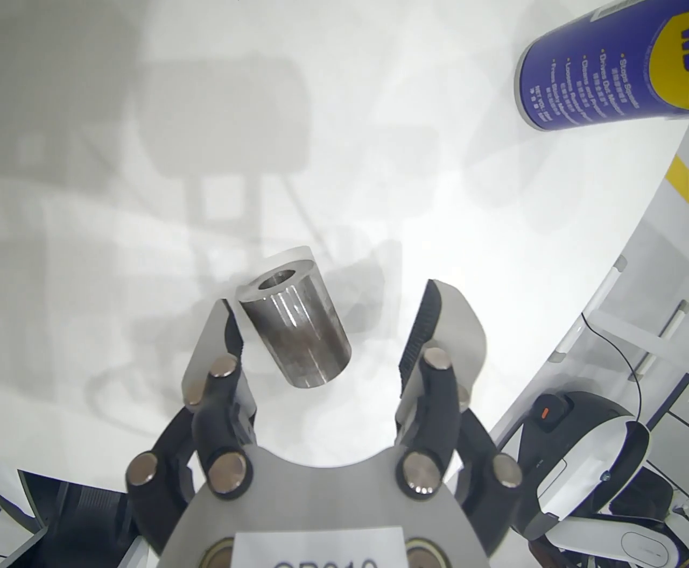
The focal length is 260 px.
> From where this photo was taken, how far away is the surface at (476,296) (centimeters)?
about 15.9 centimeters
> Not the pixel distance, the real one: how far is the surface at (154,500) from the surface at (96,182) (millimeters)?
about 122 millimeters
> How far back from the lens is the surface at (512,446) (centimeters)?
about 117.2 centimeters
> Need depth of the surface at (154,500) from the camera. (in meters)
about 0.061 meters
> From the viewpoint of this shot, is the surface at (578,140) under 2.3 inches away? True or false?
false
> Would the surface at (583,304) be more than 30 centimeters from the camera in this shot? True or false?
false
